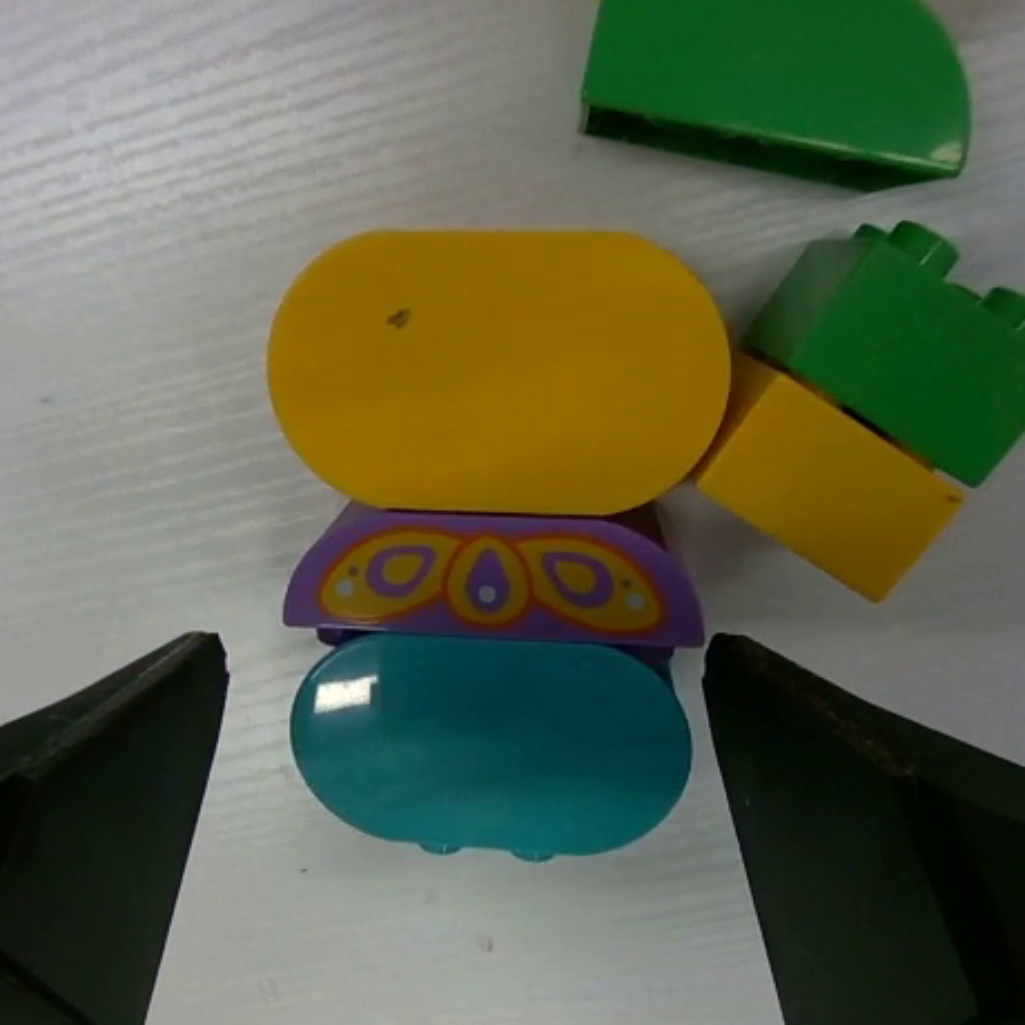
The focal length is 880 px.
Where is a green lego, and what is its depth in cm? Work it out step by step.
Position in the image: (941, 366)
Endpoints: (866, 420), (952, 283)
Size in pixels = sqrt((952 - 866)^2 + (420 - 283)^2) = 162 px
Actual size ≈ 1.9 cm
Distance from the camera = focal length * actual size / size in pixels = 880 * 1.9 / 162 = 10.3 cm
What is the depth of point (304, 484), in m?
0.159
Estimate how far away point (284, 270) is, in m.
0.147
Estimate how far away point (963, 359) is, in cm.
11.1
